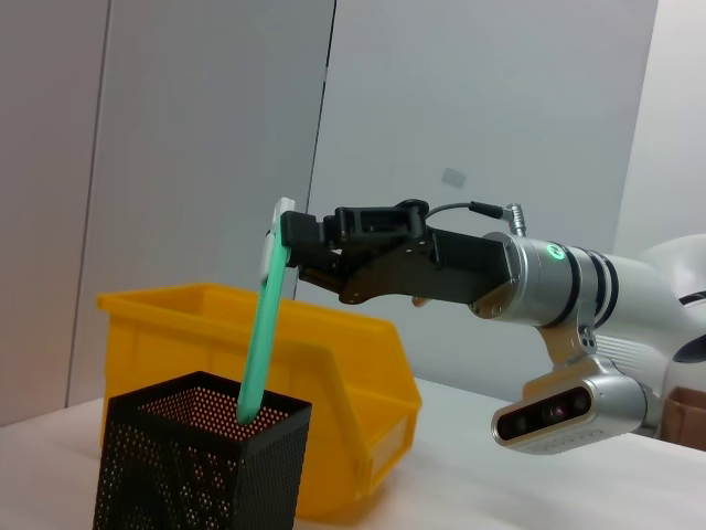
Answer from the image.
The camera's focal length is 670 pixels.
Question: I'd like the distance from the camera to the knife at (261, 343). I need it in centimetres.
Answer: Approximately 34.5 centimetres

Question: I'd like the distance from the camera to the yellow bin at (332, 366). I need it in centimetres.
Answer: Approximately 42.5 centimetres

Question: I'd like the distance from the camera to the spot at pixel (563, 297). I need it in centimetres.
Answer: Approximately 43.5 centimetres

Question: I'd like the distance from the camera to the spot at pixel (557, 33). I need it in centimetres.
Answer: Approximately 82.3 centimetres

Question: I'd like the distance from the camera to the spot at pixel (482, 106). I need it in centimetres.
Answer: Approximately 85.9 centimetres

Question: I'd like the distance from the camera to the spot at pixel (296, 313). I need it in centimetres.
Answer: Approximately 57.4 centimetres

